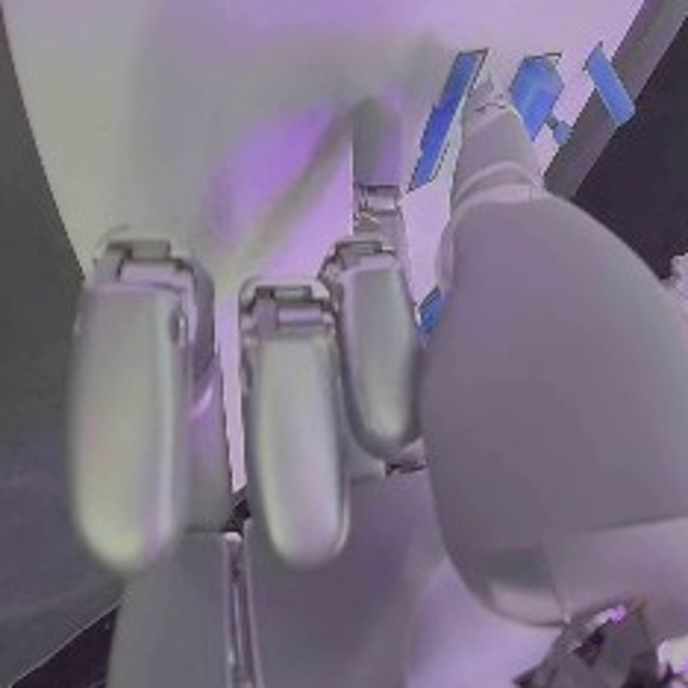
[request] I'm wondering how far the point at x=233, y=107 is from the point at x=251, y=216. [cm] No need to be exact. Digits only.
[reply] 3
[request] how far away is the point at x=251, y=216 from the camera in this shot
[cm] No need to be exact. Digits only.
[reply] 12
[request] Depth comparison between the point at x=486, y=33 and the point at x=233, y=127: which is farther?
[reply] point at x=486, y=33
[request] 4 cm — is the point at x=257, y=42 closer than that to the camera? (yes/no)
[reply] No.
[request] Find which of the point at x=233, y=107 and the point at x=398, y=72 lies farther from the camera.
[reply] point at x=398, y=72
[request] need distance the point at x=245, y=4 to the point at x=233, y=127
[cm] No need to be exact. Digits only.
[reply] 3
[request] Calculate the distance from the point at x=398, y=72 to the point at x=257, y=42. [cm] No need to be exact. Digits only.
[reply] 5
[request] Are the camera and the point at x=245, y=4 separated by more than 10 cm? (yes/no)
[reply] No.
